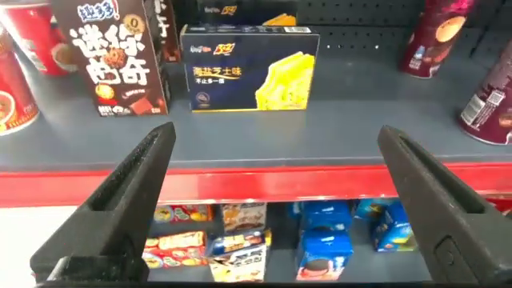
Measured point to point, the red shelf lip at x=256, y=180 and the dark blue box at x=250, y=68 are 13.4 centimeters apart.
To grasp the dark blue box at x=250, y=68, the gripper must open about 10.3 centimeters.
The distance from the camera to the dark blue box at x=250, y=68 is 31.8 centimeters.
